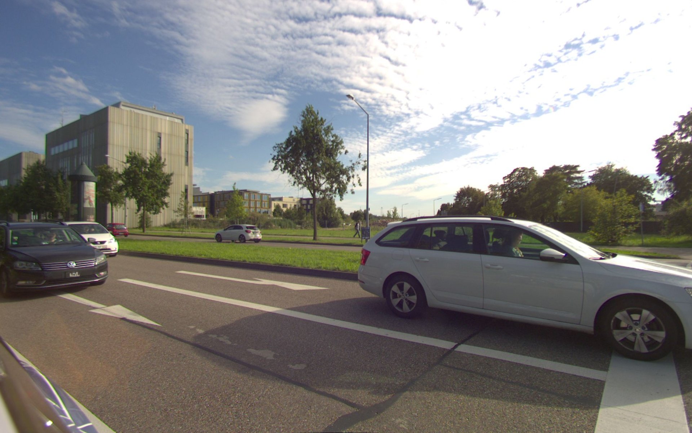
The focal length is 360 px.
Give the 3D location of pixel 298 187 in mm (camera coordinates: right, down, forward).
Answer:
(-3907, -2551, 33311)

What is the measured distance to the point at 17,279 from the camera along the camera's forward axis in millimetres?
7605

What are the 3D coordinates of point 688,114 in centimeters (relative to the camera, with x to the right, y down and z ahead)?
(5251, -1472, 5421)

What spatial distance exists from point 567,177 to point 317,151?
68211 mm

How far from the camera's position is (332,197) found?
104ft

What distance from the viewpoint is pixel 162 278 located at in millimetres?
9434

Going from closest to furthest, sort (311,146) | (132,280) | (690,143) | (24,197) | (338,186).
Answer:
(132,280)
(311,146)
(338,186)
(690,143)
(24,197)

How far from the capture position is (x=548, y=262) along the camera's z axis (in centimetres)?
417

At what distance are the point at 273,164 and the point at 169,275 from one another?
21.9m

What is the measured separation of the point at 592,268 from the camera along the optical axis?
12.9 ft

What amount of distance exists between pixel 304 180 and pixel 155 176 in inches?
1071

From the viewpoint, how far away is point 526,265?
14.0 feet

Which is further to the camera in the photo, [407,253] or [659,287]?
[407,253]

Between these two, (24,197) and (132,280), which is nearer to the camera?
(132,280)

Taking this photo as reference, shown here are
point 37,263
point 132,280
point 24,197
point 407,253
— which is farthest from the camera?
point 24,197

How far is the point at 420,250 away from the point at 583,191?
260 ft

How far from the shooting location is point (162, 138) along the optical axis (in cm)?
7907

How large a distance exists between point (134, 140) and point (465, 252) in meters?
83.9

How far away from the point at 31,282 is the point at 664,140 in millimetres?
77795

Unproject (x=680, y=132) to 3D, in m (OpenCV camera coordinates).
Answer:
(51.75, -12.19, 54.77)

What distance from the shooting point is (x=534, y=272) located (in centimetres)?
419

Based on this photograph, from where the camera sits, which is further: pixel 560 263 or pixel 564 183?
pixel 564 183

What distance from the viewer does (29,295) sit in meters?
7.51
